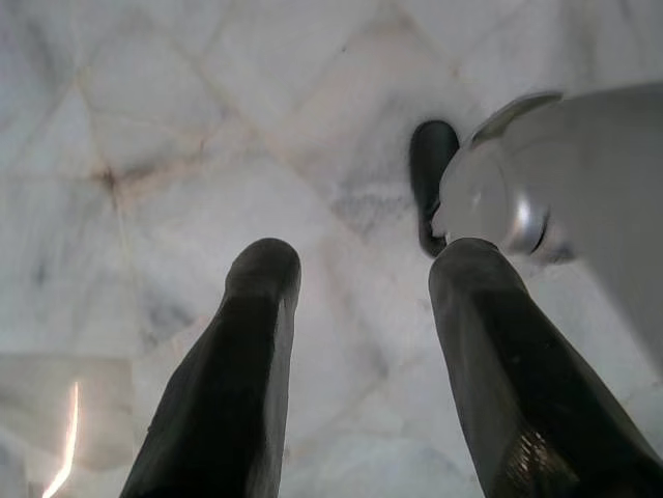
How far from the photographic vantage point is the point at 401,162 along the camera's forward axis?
55.8 cm

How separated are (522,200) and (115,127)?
55.9 centimetres

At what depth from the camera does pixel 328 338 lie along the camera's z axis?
0.630 m

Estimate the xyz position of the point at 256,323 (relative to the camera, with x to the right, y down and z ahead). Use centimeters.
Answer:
(-1.2, 1.2, 7.0)

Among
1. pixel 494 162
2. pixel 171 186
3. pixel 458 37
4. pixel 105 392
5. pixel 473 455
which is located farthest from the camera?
pixel 105 392

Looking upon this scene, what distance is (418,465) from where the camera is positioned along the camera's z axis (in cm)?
67.5

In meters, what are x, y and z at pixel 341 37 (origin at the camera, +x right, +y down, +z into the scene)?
(0.014, -0.272, 0.520)

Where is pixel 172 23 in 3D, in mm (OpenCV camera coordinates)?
(-205, -297, 529)

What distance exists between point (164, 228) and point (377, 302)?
1.098 ft

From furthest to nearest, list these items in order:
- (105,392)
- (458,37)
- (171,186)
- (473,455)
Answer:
(105,392)
(171,186)
(458,37)
(473,455)

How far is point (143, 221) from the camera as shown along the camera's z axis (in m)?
0.610

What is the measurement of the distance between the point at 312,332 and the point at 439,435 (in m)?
0.269

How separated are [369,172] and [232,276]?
0.497 meters

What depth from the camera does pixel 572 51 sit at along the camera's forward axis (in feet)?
1.681

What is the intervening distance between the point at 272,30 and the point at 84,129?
301 millimetres

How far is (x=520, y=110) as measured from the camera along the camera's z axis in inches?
9.20

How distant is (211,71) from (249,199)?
177 millimetres

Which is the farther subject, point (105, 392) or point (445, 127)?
point (105, 392)

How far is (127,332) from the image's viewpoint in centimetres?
66.3

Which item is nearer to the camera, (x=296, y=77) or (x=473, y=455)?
(x=473, y=455)

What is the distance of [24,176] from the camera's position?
0.606m

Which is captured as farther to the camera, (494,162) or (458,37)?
(458,37)

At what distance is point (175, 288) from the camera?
635mm
